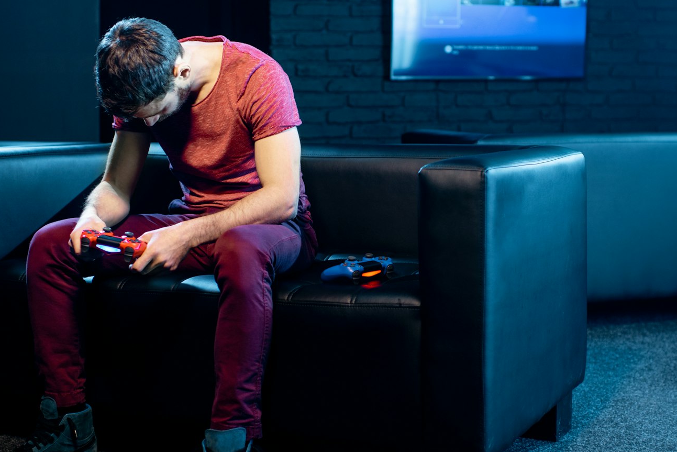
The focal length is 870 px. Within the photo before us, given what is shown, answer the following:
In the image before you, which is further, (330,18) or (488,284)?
(330,18)

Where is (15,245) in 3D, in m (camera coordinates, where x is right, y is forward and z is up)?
(-0.76, 2.11, -0.05)

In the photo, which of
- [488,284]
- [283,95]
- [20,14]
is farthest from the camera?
[20,14]

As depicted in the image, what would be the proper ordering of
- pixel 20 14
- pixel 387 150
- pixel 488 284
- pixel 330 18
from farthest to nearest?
pixel 330 18 > pixel 20 14 > pixel 387 150 > pixel 488 284

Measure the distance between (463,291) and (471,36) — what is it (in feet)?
13.1

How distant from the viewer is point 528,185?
66.1 inches

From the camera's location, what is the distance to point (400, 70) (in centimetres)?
519

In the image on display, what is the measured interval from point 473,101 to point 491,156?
378 centimetres

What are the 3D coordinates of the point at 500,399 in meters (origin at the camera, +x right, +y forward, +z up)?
(0.30, 1.58, -0.32)

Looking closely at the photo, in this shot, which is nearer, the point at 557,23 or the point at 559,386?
the point at 559,386

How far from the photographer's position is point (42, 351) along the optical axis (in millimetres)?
1831

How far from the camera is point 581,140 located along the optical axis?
116 inches

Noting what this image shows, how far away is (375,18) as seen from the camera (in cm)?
514

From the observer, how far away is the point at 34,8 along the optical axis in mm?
3824

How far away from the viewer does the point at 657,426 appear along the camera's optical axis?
79.9 inches

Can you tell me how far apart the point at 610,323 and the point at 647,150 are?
65 cm

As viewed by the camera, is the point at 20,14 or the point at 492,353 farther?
the point at 20,14

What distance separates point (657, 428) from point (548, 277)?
1.78 feet

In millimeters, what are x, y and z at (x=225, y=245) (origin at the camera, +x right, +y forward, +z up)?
(-212, 1658, -37)

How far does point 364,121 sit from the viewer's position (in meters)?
5.17

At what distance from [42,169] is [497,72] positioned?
3.68m

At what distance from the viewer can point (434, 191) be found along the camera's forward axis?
1.55 metres

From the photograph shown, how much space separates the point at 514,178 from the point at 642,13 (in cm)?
439
